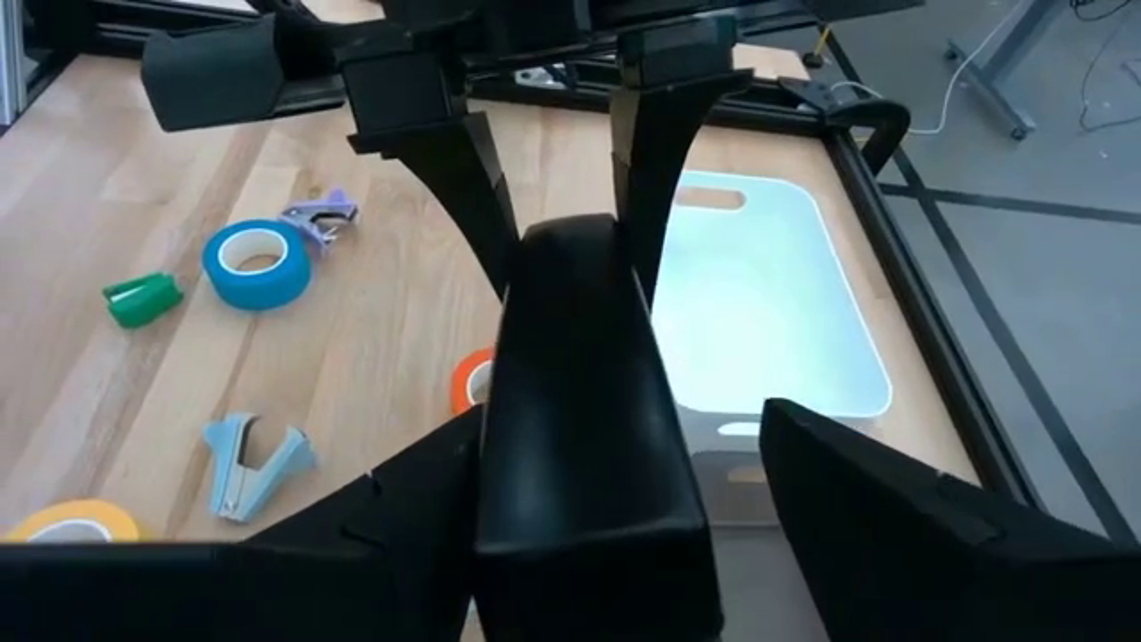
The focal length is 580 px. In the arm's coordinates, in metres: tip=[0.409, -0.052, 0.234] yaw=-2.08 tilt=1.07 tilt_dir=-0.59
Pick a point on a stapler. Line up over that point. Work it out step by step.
Stapler: pixel (243, 489)
Going straight down, the gripper lands at: (628, 421)
Offset right in the image: about -0.155 m
Offset up in the image: about 0.072 m, after correcting for the viewing angle (in raw pixels, the point is below the landing spot)
Image right, in the arm's axes = (cos(yaw), sin(yaw)) = (cos(-2.08), sin(-2.08)) = (-0.487, -0.873)
Image up, in the arm's axes = (-sin(yaw), cos(yaw)) = (0.873, -0.487)
Move = offset right * image right + offset up * image up = -0.155 * (-0.487, -0.873) + 0.072 * (0.873, -0.487) = (0.138, 0.100) m
Goal = tip + move = (0.409, -0.052) + (0.138, 0.100) = (0.547, 0.048) m
Length of the move = sqrt(0.138^2 + 0.100^2) = 0.170 m
Lined up to begin with (within 0.02 m)? 0.170 >= 0.02, so no
